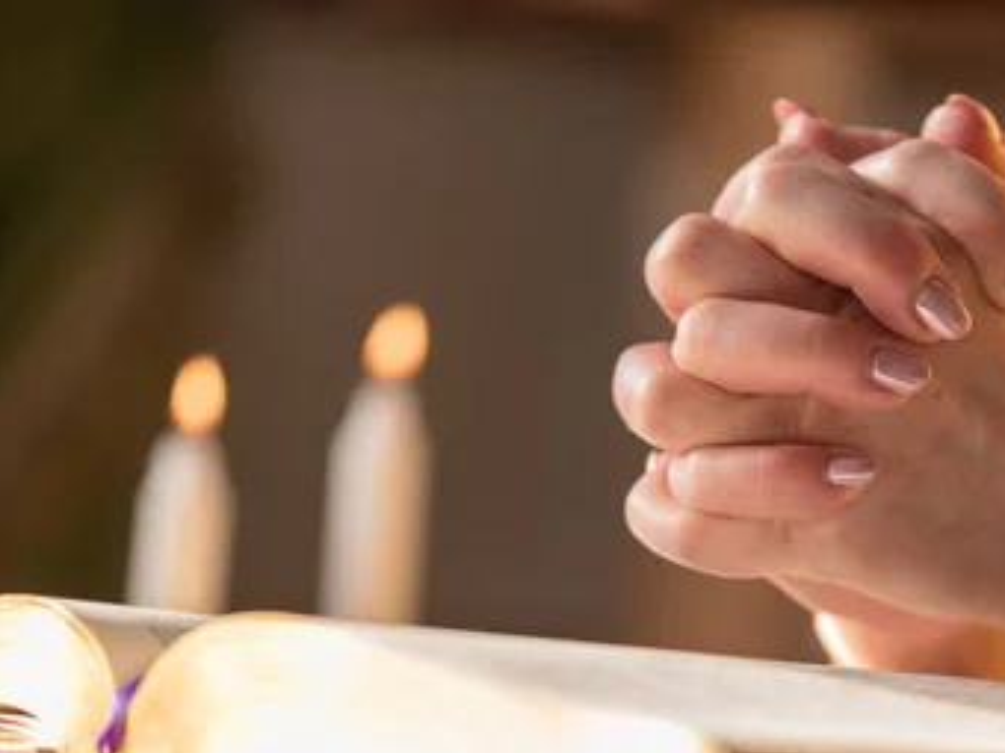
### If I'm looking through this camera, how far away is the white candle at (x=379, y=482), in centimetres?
About 90.0 centimetres

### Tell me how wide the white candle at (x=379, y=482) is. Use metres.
About 0.025 metres

